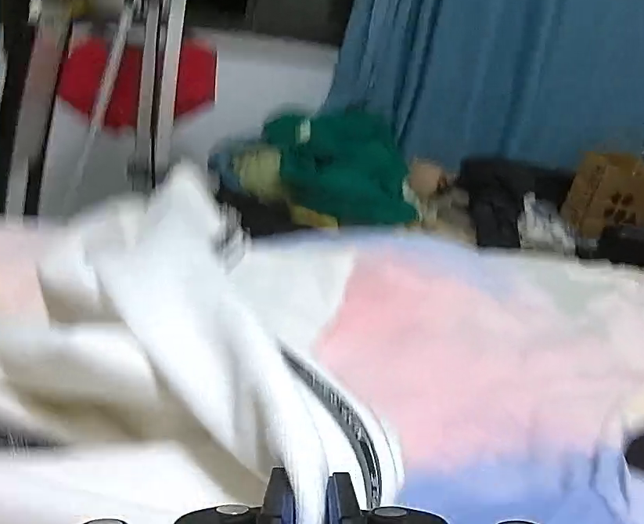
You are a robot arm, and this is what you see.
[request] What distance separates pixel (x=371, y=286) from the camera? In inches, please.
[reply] Pixel (x=371, y=286) appears at a camera distance of 24.8 inches.
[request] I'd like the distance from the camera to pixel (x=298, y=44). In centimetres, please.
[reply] From the lens, pixel (x=298, y=44) is about 179.9 centimetres away.
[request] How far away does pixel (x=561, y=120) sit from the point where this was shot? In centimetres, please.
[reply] Looking through the camera, pixel (x=561, y=120) is about 203.9 centimetres away.
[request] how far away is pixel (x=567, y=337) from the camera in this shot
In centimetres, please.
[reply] Pixel (x=567, y=337) sits 61.8 centimetres from the camera.
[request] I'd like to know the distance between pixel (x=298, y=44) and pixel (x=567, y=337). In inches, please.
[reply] The Euclidean distance from pixel (x=298, y=44) to pixel (x=567, y=337) measures 57.4 inches.
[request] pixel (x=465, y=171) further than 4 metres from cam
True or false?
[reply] false
